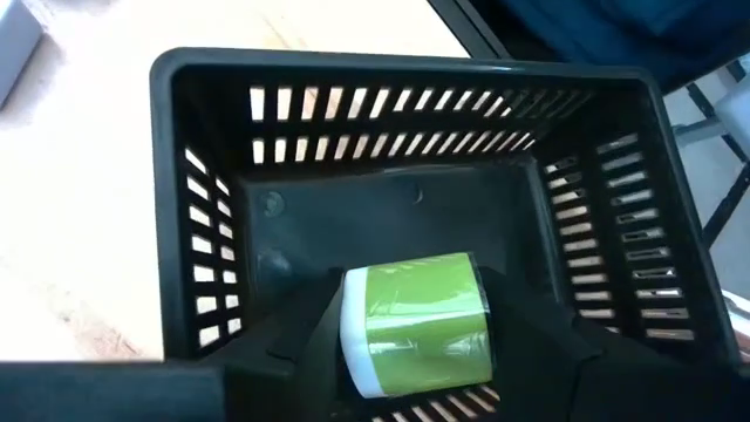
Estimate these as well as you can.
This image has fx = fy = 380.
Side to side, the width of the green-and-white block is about 3.4 cm.
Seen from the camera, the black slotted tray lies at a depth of 10.3 cm.
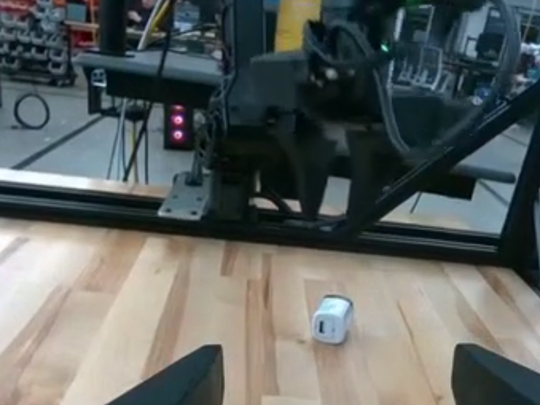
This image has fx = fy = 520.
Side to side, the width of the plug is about 3.3 cm.
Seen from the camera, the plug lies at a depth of 43.5 cm.
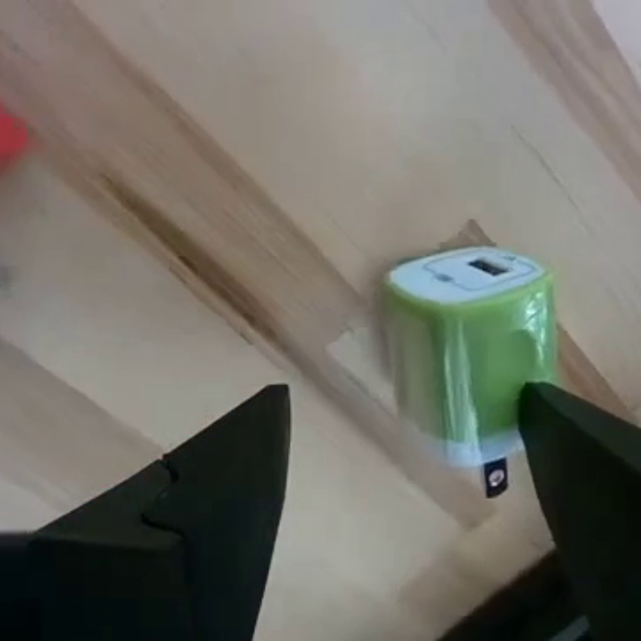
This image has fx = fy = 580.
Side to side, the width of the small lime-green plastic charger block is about 3.4 cm.
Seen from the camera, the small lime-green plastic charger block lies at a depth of 10.8 cm.
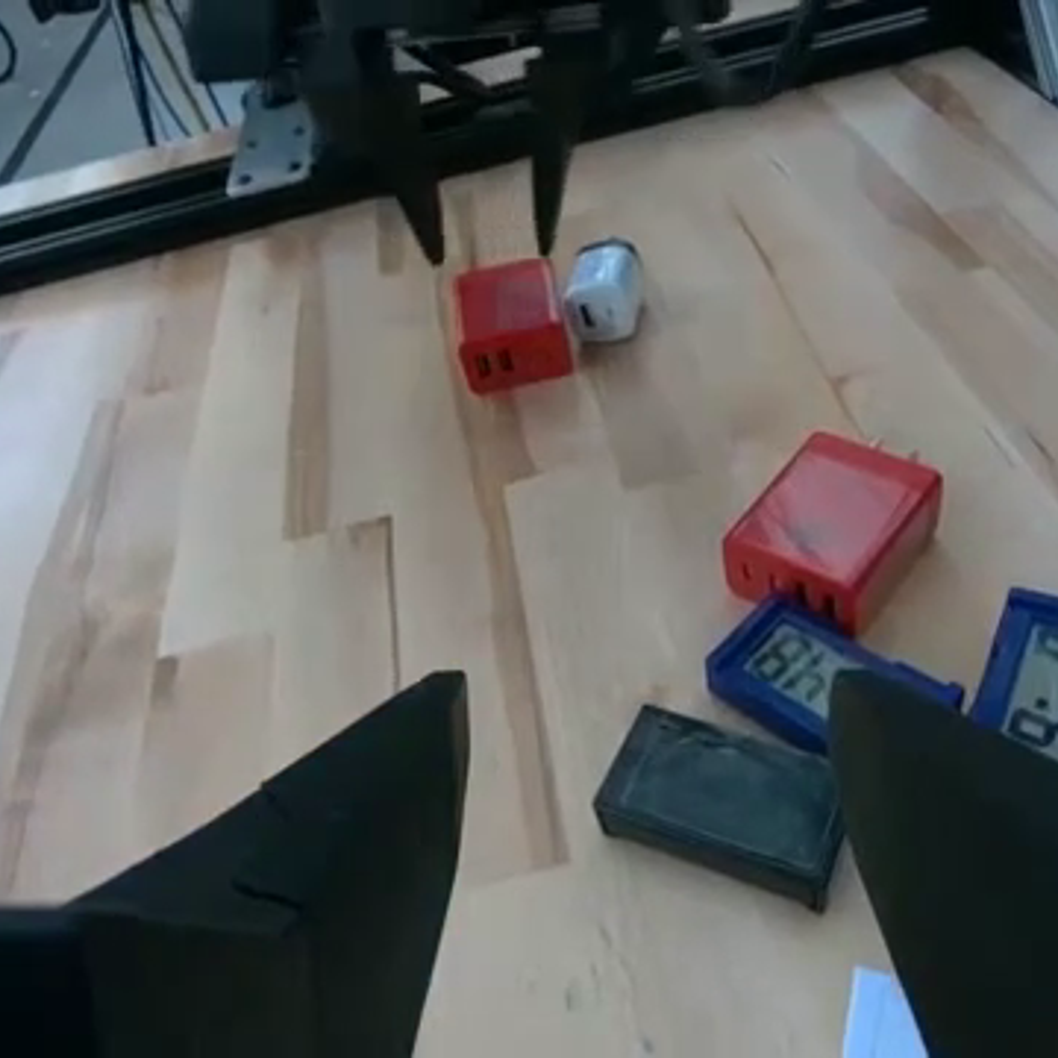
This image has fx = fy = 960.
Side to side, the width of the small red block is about 4.4 cm.
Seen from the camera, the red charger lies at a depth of 28.3 cm.
